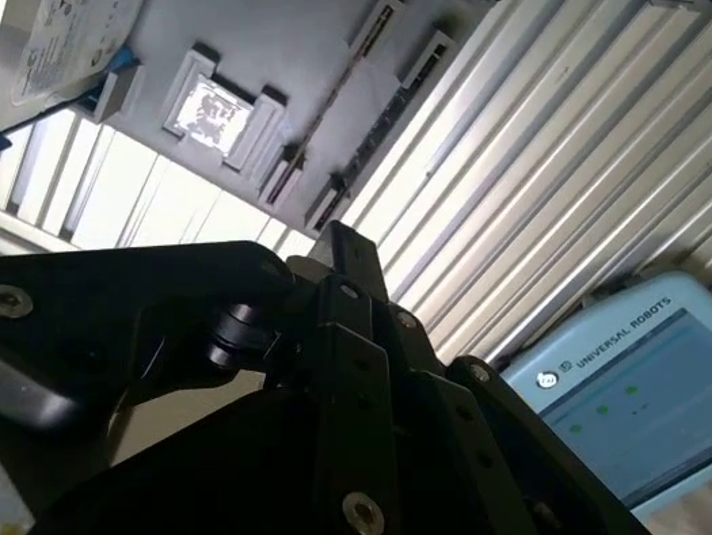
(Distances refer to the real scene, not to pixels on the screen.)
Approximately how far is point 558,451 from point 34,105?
249 mm

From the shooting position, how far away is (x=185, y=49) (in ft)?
1.025

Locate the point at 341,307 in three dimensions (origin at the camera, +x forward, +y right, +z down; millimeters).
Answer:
(107, -3, 8)

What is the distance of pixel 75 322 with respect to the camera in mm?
74

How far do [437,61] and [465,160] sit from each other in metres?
0.081

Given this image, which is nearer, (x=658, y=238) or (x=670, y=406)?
(x=658, y=238)

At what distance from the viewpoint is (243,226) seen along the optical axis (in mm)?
382

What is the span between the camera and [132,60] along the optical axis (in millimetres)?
310

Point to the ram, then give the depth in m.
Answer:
(335, 95), 0.329 m

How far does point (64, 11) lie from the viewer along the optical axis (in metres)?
0.213

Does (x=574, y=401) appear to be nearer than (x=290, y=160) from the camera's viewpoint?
No

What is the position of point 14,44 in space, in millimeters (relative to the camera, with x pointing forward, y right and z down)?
(191, -127, -83)

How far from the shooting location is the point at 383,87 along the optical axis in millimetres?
328

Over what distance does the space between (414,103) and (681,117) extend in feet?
0.581

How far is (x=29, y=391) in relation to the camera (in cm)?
6.3

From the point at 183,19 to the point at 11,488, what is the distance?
0.303 metres

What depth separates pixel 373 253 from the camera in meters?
0.148

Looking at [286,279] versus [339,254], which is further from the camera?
[339,254]

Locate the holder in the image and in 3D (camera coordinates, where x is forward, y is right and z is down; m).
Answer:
(273, 16), at (0.306, -0.048, -0.144)
